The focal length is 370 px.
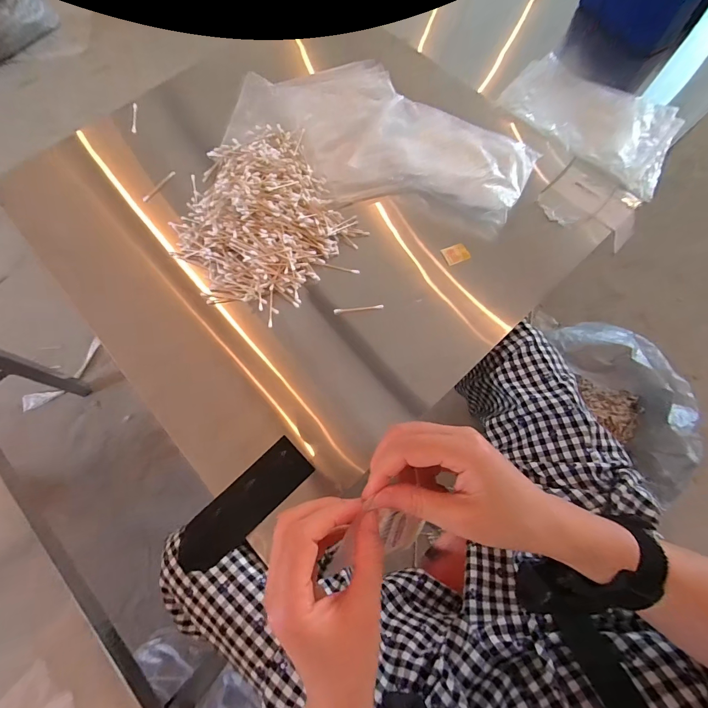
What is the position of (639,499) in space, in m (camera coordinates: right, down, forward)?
(0.301, 0.153, 0.388)

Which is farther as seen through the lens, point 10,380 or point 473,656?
point 10,380

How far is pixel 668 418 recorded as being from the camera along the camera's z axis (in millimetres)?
829

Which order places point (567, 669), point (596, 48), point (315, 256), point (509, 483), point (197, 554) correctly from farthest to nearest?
point (596, 48), point (315, 256), point (197, 554), point (567, 669), point (509, 483)

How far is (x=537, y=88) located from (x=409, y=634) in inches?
35.83

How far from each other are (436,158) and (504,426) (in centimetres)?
43.0

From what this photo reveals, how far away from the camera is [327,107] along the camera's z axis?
28.04 inches

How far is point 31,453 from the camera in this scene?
826mm

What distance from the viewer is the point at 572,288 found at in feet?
3.865

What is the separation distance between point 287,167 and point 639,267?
0.920 metres

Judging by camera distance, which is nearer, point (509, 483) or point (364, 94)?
point (509, 483)

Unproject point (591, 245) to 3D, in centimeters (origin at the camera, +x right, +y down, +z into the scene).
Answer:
(36.4, -16.6, 56.5)

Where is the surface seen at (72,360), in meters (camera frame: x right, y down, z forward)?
(-0.797, 0.018, 1.042)

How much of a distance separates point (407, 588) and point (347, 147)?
0.678 m

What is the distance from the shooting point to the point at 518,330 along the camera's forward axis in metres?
0.550

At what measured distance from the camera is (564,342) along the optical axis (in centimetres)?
89.9

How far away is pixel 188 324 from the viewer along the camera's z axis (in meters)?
0.695

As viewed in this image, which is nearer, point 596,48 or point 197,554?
point 197,554

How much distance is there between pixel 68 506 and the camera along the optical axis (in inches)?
32.41

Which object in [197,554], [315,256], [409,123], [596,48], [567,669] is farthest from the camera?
[596,48]

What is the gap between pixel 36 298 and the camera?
1177mm

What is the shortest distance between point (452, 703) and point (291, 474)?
27.0cm

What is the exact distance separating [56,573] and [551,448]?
61.5 centimetres
